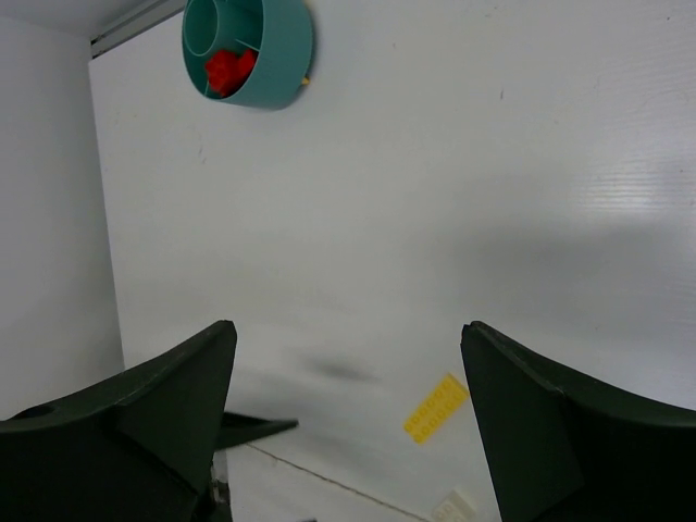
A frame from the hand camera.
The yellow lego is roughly 3.0 centimeters across.
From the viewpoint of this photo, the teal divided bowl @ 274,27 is 44.5 centimeters away.
